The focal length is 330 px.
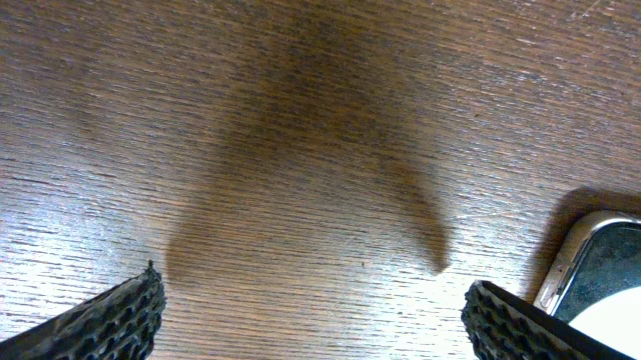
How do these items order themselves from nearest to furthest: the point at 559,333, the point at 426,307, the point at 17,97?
the point at 559,333, the point at 17,97, the point at 426,307

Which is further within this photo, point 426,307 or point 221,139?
point 426,307

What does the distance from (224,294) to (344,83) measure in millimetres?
79

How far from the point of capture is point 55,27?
0.268 ft

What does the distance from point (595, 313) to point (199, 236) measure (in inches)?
5.23

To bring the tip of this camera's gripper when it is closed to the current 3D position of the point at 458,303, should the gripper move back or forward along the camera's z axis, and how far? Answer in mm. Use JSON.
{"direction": "forward", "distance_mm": 20}

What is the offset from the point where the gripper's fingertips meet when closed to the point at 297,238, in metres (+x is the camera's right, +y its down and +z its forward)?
(-0.007, -0.015, 0.009)

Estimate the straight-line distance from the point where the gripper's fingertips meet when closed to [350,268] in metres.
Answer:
0.017

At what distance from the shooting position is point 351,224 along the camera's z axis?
0.103 metres

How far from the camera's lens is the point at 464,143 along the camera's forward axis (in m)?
0.096

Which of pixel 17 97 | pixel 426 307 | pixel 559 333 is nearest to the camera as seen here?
pixel 559 333

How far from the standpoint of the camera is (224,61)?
8.6 cm

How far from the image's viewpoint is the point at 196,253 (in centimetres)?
10.4

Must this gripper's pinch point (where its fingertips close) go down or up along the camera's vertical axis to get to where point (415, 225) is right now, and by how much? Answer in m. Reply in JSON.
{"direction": "up", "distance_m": 0.019}

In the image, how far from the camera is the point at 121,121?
0.295ft

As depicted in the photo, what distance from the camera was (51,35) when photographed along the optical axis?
3.23 inches

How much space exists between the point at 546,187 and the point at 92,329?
0.127m

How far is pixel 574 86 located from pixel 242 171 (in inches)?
3.90

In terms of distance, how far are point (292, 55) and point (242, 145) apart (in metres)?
0.028

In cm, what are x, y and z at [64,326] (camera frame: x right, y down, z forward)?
(-5.1, 2.9, 6.3)

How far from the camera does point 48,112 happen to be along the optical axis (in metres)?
0.088

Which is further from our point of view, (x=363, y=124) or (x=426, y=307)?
(x=426, y=307)

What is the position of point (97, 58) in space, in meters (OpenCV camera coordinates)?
(-0.059, -0.032, 0.084)

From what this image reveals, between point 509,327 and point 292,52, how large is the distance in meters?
0.088

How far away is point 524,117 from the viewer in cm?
9.5

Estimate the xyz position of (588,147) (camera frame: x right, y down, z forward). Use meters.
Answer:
(0.082, -0.010, 0.099)
